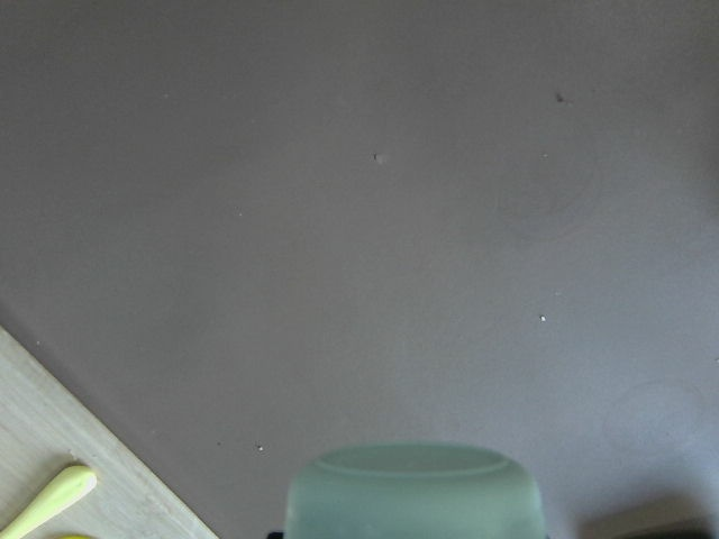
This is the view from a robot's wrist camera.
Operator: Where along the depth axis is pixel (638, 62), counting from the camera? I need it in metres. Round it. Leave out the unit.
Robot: 0.25
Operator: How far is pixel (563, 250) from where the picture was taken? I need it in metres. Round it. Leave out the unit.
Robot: 0.30
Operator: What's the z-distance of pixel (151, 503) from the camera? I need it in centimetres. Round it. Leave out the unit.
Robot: 36
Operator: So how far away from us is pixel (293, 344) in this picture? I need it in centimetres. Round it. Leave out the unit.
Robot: 32
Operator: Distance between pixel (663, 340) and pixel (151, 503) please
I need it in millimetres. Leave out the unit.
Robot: 356
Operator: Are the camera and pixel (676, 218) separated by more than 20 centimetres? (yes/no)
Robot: yes
